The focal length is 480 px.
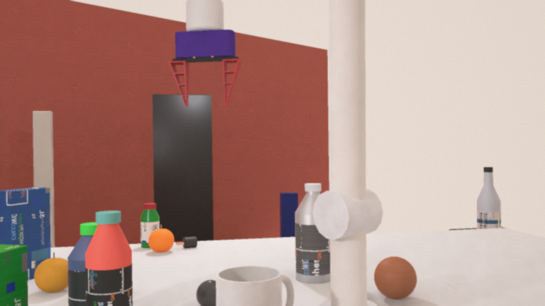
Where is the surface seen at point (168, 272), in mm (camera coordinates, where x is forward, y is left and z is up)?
(956, 206, -238)

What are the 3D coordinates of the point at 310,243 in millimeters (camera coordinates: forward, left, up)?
(864, -68, -162)

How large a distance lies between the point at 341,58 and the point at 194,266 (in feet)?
1.937

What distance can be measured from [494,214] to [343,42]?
1.265 m

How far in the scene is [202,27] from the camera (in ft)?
2.822

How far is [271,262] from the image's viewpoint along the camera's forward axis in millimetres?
1032

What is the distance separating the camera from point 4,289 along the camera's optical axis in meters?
0.583

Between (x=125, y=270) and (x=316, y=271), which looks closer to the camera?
(x=125, y=270)

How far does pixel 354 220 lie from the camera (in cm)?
59.6

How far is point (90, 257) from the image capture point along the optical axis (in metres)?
0.586

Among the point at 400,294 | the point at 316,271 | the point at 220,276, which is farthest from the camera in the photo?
the point at 316,271

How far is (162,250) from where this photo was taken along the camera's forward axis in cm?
113.2

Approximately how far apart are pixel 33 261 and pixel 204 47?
52.2 centimetres

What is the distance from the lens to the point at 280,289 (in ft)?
1.873

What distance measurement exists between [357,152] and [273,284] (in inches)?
7.61

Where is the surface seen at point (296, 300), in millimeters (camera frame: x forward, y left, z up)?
(772, -38, -236)

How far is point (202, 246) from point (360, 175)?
696 mm

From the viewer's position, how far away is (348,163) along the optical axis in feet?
1.999

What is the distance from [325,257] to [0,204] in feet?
1.978

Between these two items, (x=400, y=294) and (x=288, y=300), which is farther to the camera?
(x=400, y=294)

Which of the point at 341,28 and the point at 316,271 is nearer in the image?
the point at 341,28

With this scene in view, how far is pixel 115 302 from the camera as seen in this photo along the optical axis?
0.587m

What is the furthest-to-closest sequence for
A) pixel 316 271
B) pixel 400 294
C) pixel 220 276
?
pixel 316 271
pixel 400 294
pixel 220 276
